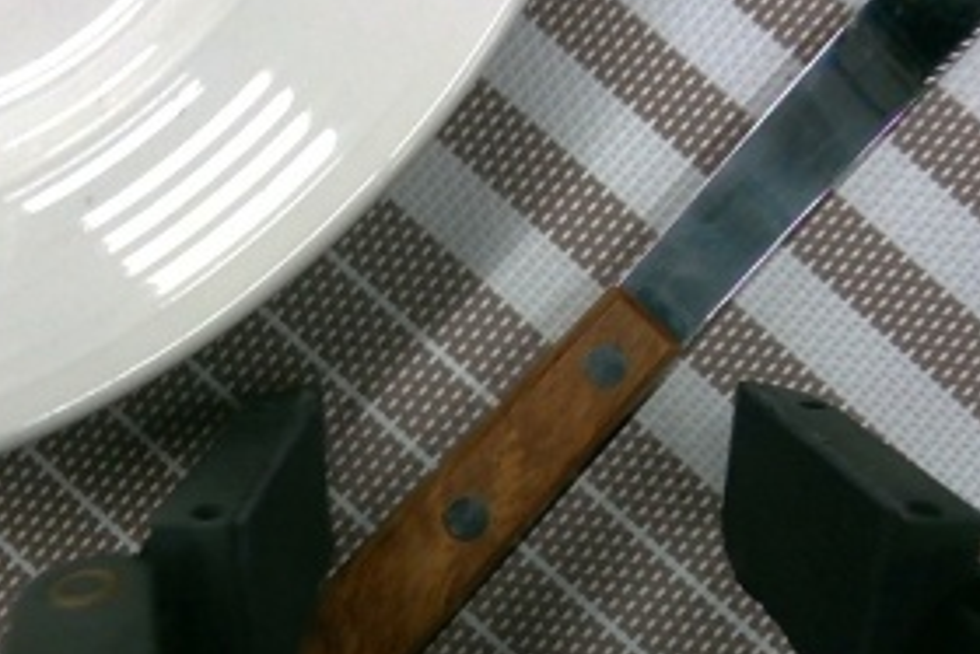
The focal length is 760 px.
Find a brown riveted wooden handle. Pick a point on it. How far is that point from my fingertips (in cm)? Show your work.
Where the fingertips would meet: at (538, 428), depth ~ 11.2 cm
Brown riveted wooden handle: at (414, 571), depth ~ 9.1 cm
Ahead = object depth - fingertip depth = 9.1 - 11.2 = -2.1 cm
Right of the fingertips ~ -1.7 cm
Down from the fingertips ~ 1.6 cm
Total distance = sqrt(ahead**2 + right**2 + down**2) = sqrt((-2.1)**2 + (-1.7)**2 + 1.6**2) = 3.1 cm
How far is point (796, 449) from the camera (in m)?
0.078
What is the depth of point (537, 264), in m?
0.111
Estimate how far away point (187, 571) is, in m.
0.064
